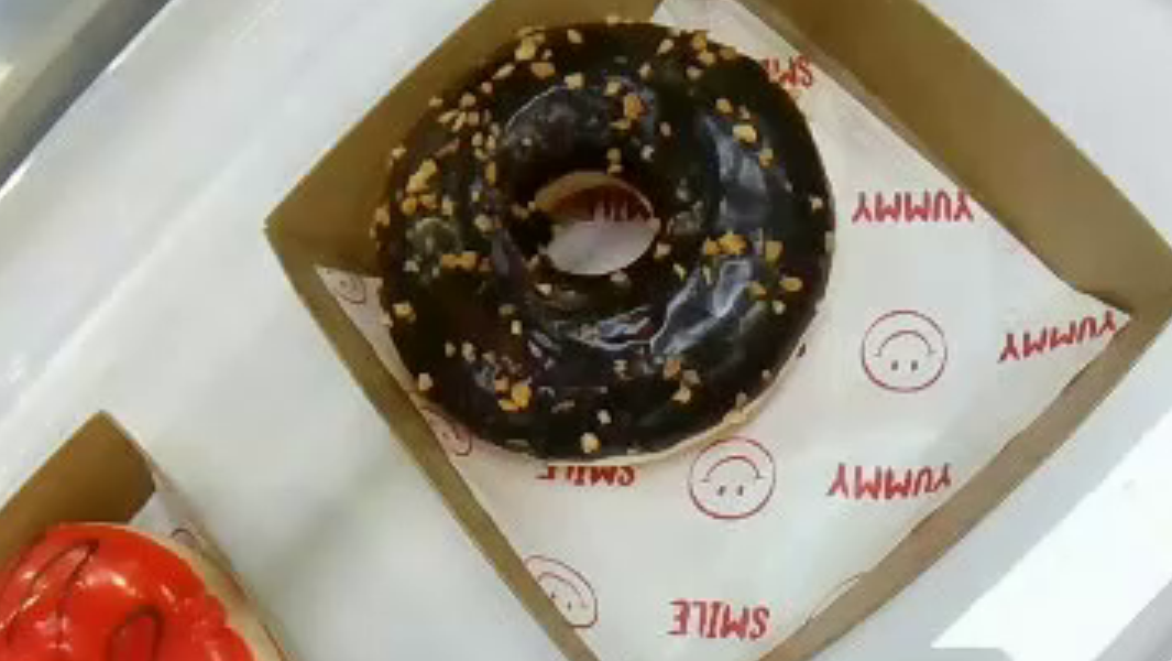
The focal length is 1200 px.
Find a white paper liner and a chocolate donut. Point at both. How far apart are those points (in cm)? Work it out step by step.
White paper liner: at (691, 556), depth ≈ 23.3 cm
Chocolate donut: at (559, 365), depth ≈ 22.1 cm
Difference across the image ≈ 4.4 cm
Depth difference = 23.3 - 22.1 = 1.2 cm
Total distance = √(difference across the image² + depth difference²) = √(4.4² + 1.2²) = 4.6 cm
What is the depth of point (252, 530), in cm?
26.4
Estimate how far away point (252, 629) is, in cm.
24.2
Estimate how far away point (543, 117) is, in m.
0.229
